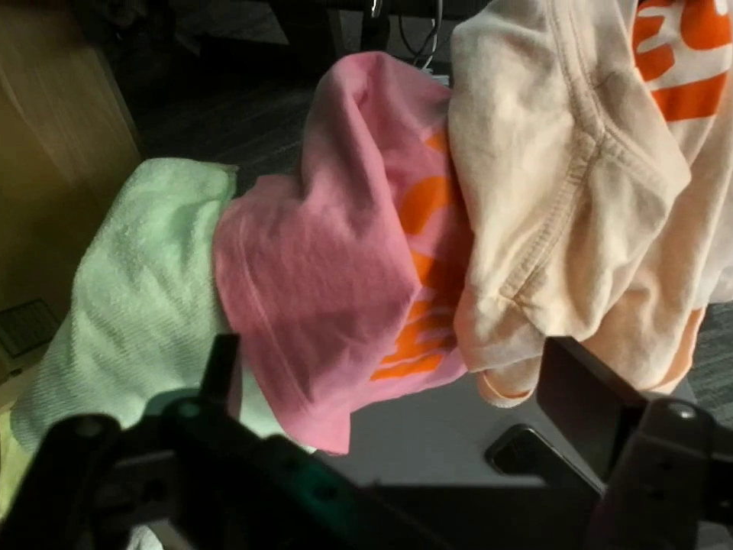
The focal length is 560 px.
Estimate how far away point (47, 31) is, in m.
0.618
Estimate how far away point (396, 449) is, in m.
0.801
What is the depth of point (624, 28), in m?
0.200
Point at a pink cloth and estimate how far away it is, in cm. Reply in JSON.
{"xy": [343, 237], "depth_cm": 23.4}
